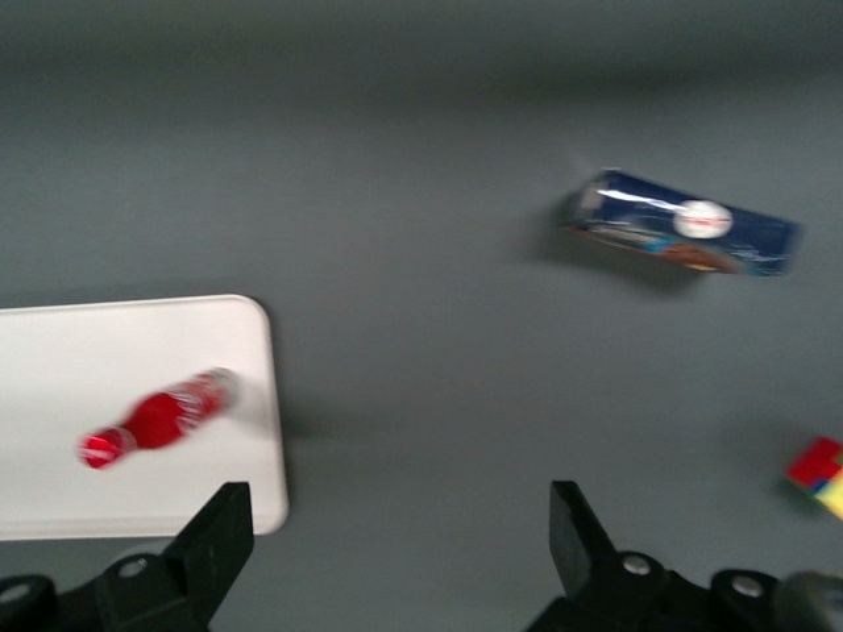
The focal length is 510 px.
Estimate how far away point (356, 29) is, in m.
0.51
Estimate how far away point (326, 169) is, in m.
0.52
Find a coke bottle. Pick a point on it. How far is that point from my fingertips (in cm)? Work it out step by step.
Where the fingertips would meet: at (395, 491), depth ~ 15.5 cm
Coke bottle: at (158, 416), depth ~ 42.4 cm
Ahead = object depth - fingertip depth = 42.4 - 15.5 = 26.9 cm
Right of the fingertips ~ -21.6 cm
Down from the fingertips ~ 3.1 cm
Straight-line distance = sqrt(ahead**2 + right**2 + down**2) = sqrt(26.9**2 + (-21.6)**2 + 3.1**2) = 34.6 cm
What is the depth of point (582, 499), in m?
0.12
